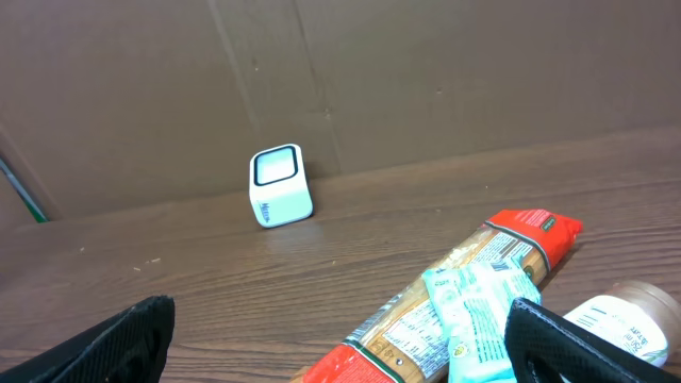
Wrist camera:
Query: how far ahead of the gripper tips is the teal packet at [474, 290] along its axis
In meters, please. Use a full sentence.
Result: Along where the gripper points, the separation between its tips and the teal packet at [474, 290] is 0.13 m.
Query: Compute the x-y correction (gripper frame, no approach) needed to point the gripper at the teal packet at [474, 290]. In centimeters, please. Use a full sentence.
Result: The sideways and vertical offset from the gripper's axis to the teal packet at [474, 290] is 10 cm to the right and 10 cm down.
